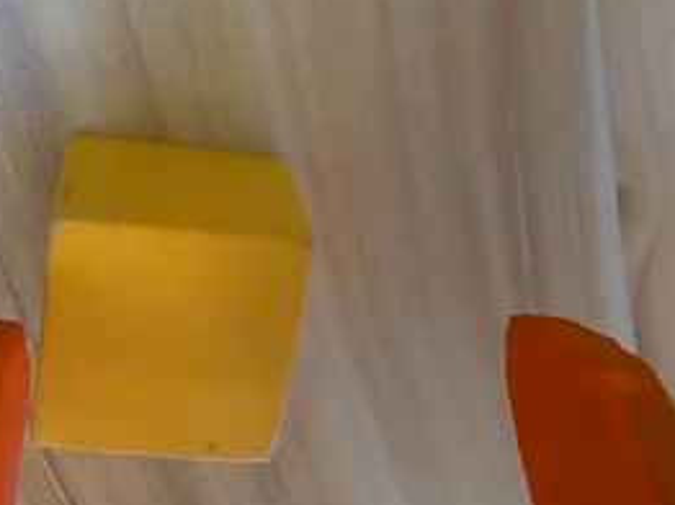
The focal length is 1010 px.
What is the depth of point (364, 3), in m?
0.171
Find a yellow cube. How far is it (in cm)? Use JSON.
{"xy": [173, 300], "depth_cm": 15.2}
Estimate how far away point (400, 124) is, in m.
0.181
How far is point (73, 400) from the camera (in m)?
0.158
